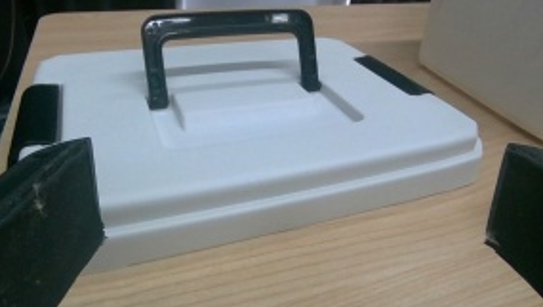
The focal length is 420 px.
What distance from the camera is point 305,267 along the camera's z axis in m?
0.175

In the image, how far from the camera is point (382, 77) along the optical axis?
0.914 feet

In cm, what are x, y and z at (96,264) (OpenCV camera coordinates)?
(-6.9, 4.4, 16.2)

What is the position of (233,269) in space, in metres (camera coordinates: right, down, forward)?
(-0.016, 0.048, 0.170)

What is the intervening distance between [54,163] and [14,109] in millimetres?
212

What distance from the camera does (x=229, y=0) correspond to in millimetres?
1659

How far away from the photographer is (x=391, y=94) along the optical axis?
25.5cm

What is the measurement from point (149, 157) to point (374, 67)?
0.179 m

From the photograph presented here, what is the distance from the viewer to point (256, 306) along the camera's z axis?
6.15 inches

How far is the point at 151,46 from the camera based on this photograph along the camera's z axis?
225 mm

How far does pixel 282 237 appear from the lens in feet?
0.618

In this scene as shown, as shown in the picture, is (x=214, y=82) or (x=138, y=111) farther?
(x=214, y=82)

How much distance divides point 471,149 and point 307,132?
9.1 centimetres

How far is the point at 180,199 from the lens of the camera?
0.167 m

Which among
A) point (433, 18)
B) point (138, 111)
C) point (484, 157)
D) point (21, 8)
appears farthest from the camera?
point (21, 8)

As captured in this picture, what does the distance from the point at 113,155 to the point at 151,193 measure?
33 millimetres

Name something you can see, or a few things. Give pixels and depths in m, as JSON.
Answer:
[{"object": "black handle", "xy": [231, 29], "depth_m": 0.237}, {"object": "white lid", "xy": [252, 143], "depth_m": 0.197}]

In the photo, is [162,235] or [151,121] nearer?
[162,235]
